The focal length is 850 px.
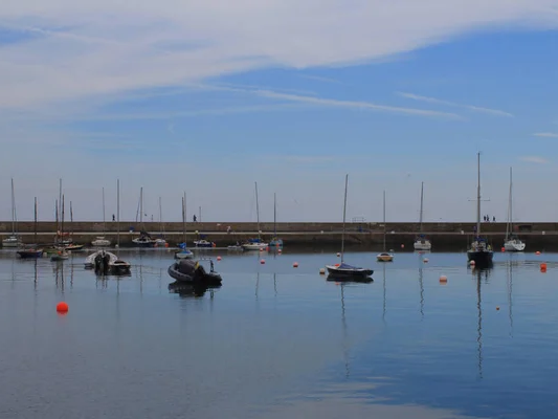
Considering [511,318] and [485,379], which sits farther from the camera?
[511,318]

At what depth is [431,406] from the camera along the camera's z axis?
79.5 ft

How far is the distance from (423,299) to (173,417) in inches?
1357

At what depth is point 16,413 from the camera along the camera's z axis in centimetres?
2360

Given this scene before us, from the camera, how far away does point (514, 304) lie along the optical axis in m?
51.6

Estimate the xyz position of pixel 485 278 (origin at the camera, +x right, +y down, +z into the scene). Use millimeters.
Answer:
(17783, 5915, 72975)

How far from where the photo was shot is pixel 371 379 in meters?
27.9

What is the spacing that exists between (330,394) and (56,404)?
26.7 feet

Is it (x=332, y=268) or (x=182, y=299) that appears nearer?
(x=182, y=299)

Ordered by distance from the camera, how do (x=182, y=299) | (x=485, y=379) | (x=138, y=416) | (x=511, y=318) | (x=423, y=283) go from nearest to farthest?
(x=138, y=416) < (x=485, y=379) < (x=511, y=318) < (x=182, y=299) < (x=423, y=283)

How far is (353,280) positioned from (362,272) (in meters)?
1.08

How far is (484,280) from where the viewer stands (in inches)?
2782

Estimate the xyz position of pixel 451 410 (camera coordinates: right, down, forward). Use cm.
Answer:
(486, 565, 2382)

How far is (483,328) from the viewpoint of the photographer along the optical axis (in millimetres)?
40524

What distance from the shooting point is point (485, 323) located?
42.5m

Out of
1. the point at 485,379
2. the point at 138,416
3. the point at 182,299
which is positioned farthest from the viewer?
the point at 182,299

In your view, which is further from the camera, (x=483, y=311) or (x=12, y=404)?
(x=483, y=311)

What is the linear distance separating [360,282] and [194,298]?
1680cm

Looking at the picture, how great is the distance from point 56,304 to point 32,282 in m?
17.7

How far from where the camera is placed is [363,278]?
6841cm

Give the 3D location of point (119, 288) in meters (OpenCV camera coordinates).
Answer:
(-11.96, 5.94, 63.47)

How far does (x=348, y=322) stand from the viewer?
42707mm

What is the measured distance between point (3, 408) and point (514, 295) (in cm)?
4064
